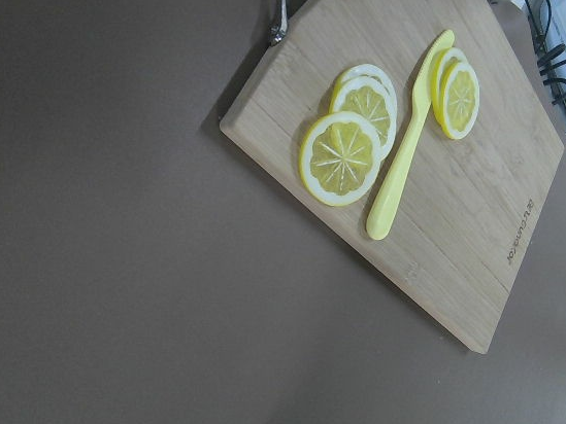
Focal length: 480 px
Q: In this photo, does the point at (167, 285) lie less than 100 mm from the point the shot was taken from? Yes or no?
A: no
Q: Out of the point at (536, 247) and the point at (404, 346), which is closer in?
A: The point at (404, 346), I think.
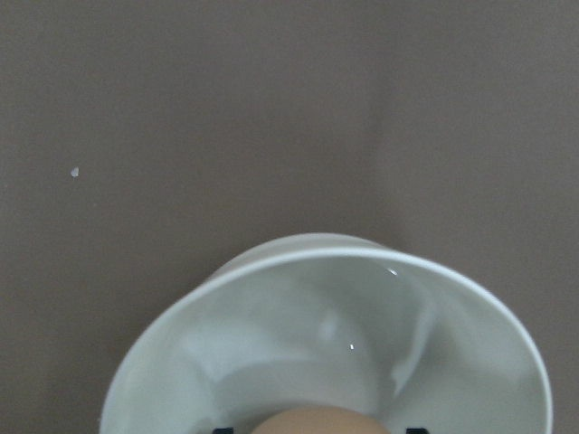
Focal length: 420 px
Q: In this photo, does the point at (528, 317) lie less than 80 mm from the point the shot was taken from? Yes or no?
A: no
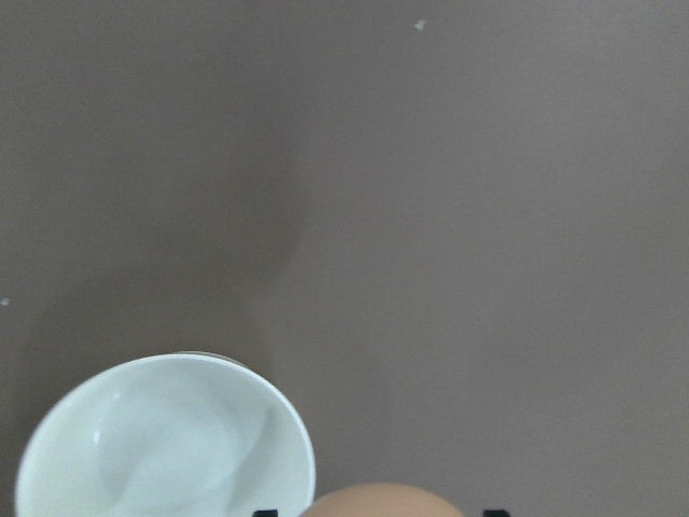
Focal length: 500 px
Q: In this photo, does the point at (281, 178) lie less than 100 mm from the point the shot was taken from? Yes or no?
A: no
